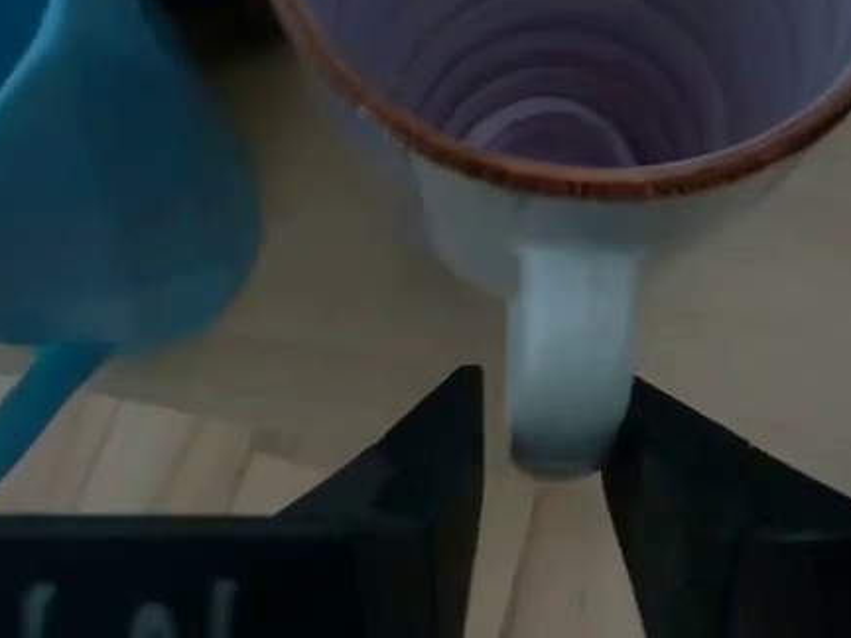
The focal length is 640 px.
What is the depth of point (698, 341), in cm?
17.1
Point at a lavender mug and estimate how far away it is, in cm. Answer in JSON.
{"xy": [593, 77], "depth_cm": 11.5}
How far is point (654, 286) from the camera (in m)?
0.175
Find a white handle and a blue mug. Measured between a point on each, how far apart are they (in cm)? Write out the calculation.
White handle: pixel (572, 306), depth ≈ 7.4 cm
Blue mug: pixel (60, 193), depth ≈ 9.3 cm
Gap across the image ≈ 7.5 cm
Depth gap = 9.3 − 7.4 = 1.9 cm
Straight-line distance = √(gap across the image² + depth gap²) = √(7.5² + 1.9²) = 7.7 cm
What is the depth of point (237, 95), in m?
0.192
